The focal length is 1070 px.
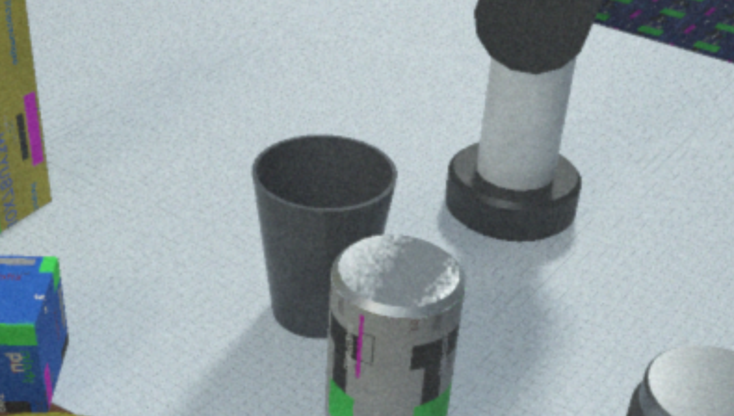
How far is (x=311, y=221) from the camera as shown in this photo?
2.087 feet

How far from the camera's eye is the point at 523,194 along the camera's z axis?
801 millimetres

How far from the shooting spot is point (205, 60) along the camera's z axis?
1040 mm

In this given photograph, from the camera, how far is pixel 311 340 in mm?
701

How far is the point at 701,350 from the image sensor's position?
0.553 meters

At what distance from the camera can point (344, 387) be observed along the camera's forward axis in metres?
0.601

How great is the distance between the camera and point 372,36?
1106mm

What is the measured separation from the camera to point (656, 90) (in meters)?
1.035
